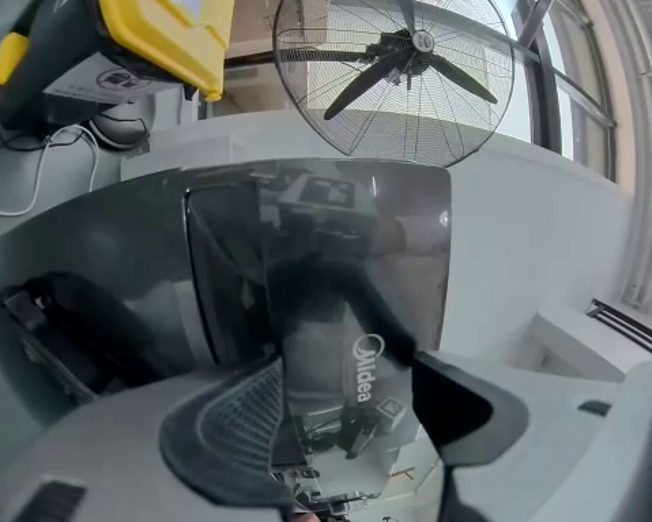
Input: how much deeper in the frame is the spot at (425, 91) than the spot at (270, 171)
Output: around 439 millimeters
Input: Straight-line distance, the spot at (470, 325) to the spot at (328, 356)?
Output: around 1337 millimeters
Input: which of the spot at (328, 356) and the spot at (248, 105) does the camera see from farther away
Output: the spot at (248, 105)
Input: Based on this photo, what's the distance between the spot at (248, 105) and the spot at (270, 171)?
Output: around 1594 millimeters
Input: Estimate, in the real 3D scene, the distance from the spot at (251, 190) to the spot at (425, 91).
Output: around 770 millimeters
Input: Looking at this photo, what's the depth of the spot at (251, 190)?
Output: around 74 millimeters
Input: Tell me if the spot at (257, 246) is nearer to the camera than 200 millimeters.
Output: yes
Input: depth of the spot at (470, 325)
Output: around 1037 millimeters
